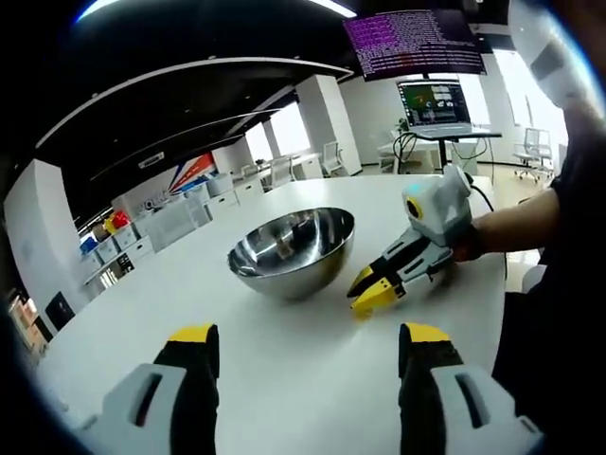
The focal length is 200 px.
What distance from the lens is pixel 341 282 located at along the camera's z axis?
0.304 m

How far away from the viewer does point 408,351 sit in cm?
7.3

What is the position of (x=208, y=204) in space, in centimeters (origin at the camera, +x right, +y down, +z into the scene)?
(-119.1, -31.6, 213.0)

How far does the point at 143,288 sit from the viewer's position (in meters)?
0.490

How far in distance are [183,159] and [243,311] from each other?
7660 millimetres

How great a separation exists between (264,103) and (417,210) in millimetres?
5494

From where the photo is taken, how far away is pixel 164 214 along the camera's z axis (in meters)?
1.091

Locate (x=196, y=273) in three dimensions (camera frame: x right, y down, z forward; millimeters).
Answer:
(-317, 118, 486)

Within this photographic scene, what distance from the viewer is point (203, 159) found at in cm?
607.6

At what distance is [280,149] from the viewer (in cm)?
554.9

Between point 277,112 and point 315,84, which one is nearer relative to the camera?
point 315,84

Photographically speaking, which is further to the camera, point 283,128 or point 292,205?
point 283,128

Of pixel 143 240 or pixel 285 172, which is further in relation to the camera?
pixel 285 172

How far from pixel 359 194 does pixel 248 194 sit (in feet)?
6.568

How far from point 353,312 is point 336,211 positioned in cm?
16.8

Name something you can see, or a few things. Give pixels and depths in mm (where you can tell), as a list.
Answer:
- stand (442, 152): 752 mm
- stainless steel bowl (289, 248): 347 mm
- large screen (412, 38)
- white table (284, 389): 164 mm

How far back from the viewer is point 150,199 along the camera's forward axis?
5.883m

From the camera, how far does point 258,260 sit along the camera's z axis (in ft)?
1.088
